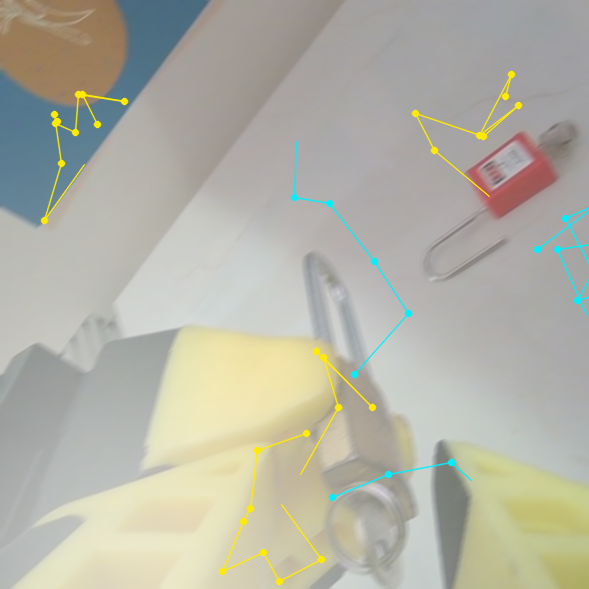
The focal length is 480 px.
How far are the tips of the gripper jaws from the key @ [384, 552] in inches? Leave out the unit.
0.6
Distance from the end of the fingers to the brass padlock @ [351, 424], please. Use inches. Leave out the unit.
0.4
